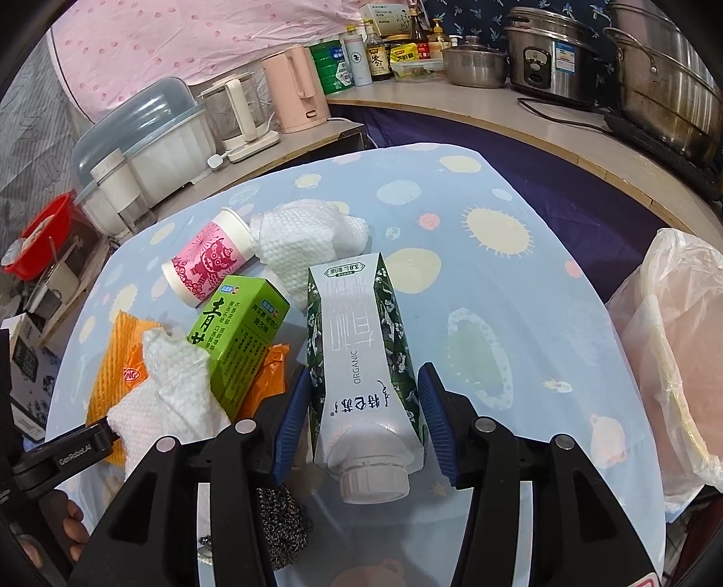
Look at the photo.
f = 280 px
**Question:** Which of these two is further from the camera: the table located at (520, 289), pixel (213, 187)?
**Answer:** pixel (213, 187)

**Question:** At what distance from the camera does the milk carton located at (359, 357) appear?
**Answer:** about 115 mm

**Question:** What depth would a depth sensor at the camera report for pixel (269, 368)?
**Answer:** about 150 mm

